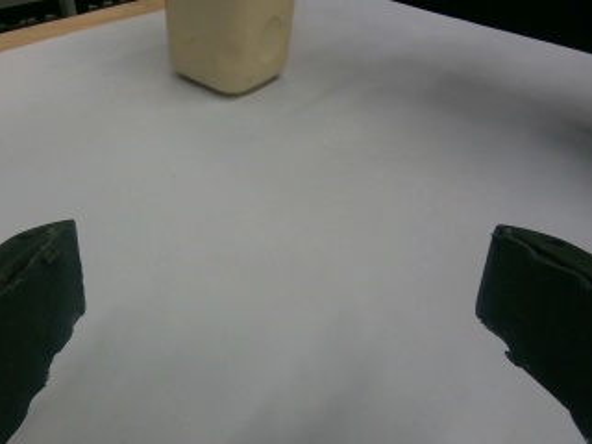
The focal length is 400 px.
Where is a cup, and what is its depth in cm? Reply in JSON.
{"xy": [230, 43], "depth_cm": 29.1}
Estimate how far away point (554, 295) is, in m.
0.069
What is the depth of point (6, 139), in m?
0.266
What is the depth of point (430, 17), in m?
0.511
